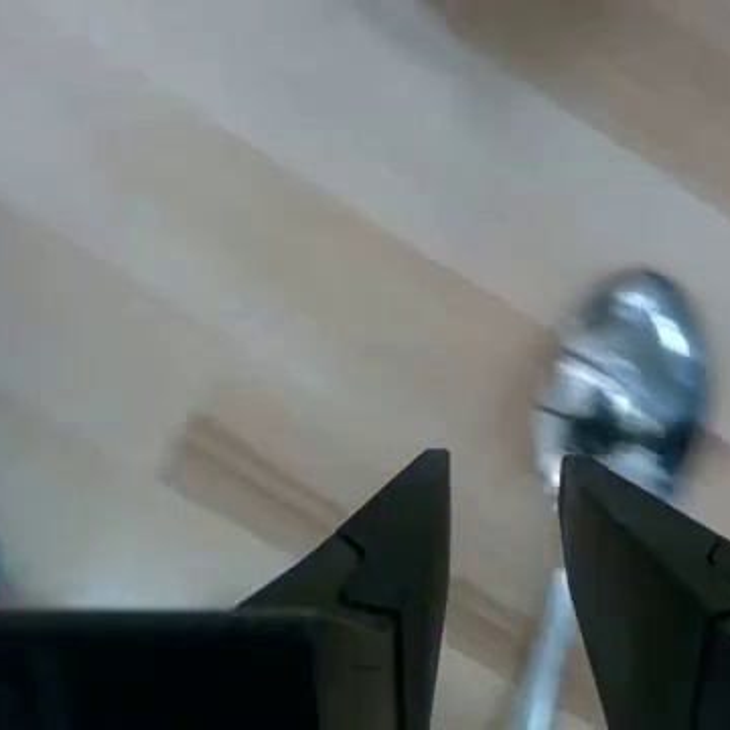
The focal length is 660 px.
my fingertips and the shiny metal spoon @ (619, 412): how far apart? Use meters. 0.060
